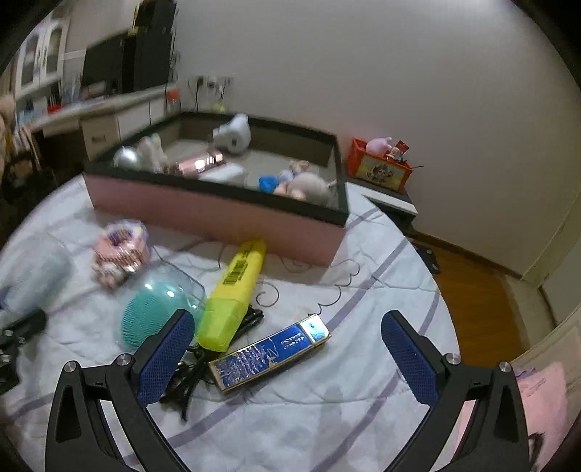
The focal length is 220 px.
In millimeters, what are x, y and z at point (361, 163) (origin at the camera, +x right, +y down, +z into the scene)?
(378, -430, 1031)

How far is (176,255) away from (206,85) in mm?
1278

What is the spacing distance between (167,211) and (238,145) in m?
0.175

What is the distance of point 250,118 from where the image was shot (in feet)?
1.049

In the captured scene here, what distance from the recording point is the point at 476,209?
1248 millimetres

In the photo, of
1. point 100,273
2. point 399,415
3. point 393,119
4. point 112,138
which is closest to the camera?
point 399,415

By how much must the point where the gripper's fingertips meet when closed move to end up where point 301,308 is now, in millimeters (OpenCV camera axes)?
(10, 7, 33)

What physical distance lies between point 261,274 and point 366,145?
1126 millimetres

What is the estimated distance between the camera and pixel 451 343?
6.13 inches

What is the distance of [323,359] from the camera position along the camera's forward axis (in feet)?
0.443

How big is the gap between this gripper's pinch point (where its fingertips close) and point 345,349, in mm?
54

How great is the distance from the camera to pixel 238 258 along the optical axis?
0.546 feet

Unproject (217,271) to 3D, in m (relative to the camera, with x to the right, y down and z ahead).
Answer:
(-0.054, 0.018, 0.170)

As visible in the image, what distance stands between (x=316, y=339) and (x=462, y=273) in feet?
6.189

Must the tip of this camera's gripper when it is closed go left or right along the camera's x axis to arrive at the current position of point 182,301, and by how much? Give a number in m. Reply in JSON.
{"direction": "left", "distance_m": 0.063}

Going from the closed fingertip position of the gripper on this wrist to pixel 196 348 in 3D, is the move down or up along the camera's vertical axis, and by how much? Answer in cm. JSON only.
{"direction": "down", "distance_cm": 2.5}

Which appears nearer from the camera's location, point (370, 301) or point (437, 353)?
point (437, 353)

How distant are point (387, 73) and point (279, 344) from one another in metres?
1.321

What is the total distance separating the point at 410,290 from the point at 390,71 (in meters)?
1.233

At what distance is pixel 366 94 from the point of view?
0.933 meters

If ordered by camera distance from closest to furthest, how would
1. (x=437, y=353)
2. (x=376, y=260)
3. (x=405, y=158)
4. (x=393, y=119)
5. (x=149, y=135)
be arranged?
(x=437, y=353)
(x=376, y=260)
(x=149, y=135)
(x=393, y=119)
(x=405, y=158)

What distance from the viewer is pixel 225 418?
0.324 feet

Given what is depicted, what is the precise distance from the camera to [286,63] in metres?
0.872

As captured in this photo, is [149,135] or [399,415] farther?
[149,135]

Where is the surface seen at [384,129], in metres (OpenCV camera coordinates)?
(0.559, -0.681, 1.050)

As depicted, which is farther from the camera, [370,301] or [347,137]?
[347,137]

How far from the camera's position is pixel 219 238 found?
0.191m
